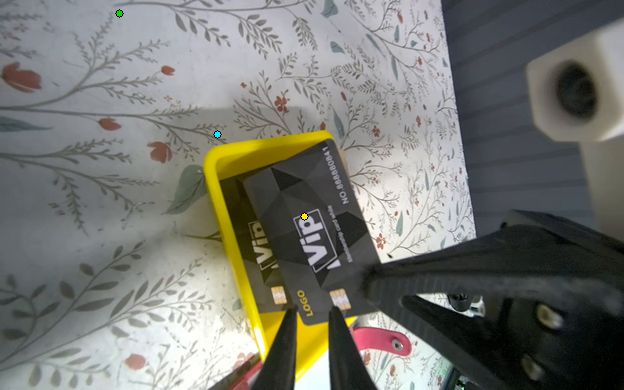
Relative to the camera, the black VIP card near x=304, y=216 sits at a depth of 112 millimeters.
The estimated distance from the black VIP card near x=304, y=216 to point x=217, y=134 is 85 millimeters.
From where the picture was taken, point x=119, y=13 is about 119 millimeters away.
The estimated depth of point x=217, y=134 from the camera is 148 millimeters.
